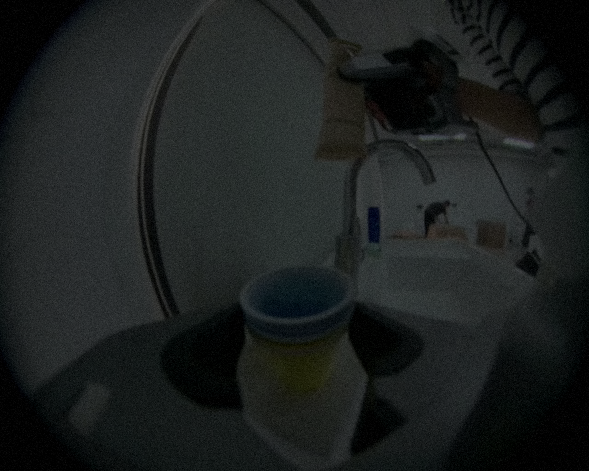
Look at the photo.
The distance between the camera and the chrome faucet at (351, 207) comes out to 21 centimeters.
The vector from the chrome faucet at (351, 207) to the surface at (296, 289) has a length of 16 centimeters.
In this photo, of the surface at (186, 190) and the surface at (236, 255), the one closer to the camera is the surface at (186, 190).
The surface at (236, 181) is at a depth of 28 centimeters.
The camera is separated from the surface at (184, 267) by 19 centimeters.
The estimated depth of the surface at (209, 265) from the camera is 23 centimeters.
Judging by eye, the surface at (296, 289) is 12 centimeters from the camera.
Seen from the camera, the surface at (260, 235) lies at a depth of 33 centimeters.
